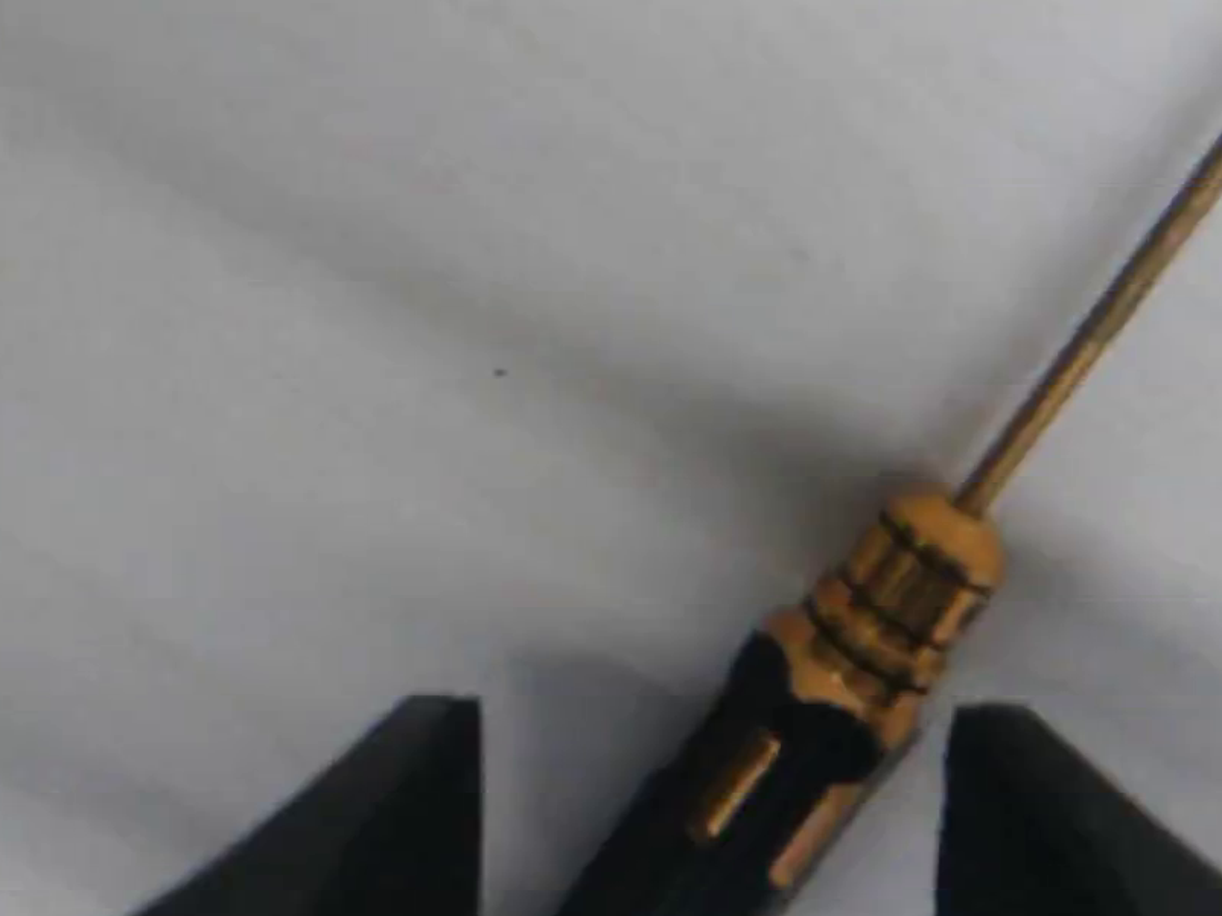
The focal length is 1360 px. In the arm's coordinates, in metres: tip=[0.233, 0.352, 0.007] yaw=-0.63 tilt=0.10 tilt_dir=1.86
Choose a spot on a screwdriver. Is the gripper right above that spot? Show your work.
Screwdriver: at (880, 613)
Going straight down, the gripper lands at: (714, 772)
Gap right in the image ~ 0.015 m
Gap up in the image ~ 0.016 m
Image right, in the arm's axes = (cos(yaw), sin(yaw)) = (cos(-0.63), sin(-0.63)) = (0.808, -0.589)
Image up, in the arm's axes = (-sin(yaw), cos(yaw)) = (0.589, 0.808)
Move = gap right * image right + gap up * image up = 0.015 * (0.808, -0.589) + 0.016 * (0.589, 0.808) = (0.022, 0.004) m
Goal = tip + move = (0.233, 0.352) + (0.022, 0.004) = (0.255, 0.356) m
Length of the move = sqrt(0.022**2 + 0.004**2) = 0.022 m
Lined up (within 0.02 m)? 0.022 >= 0.02, so no
